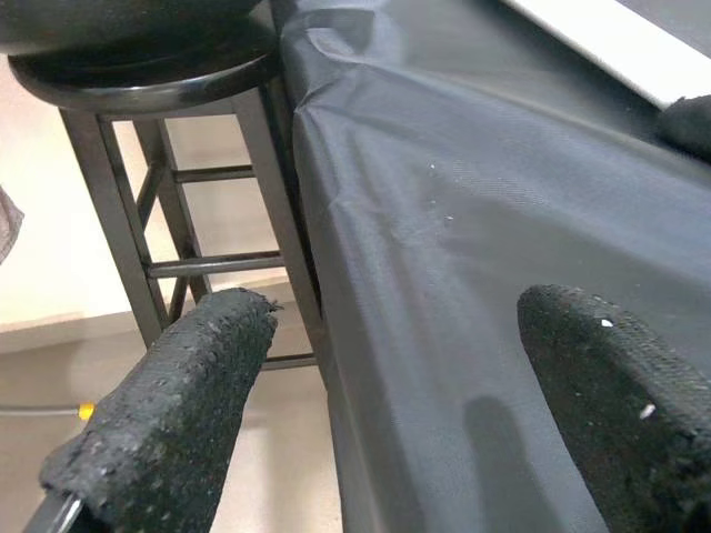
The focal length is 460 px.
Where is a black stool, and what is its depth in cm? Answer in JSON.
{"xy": [228, 74], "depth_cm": 38.9}
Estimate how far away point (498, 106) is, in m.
0.225
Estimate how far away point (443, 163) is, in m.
0.204
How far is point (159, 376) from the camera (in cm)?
6.5
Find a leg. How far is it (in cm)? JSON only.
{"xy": [92, 136], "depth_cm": 45.5}
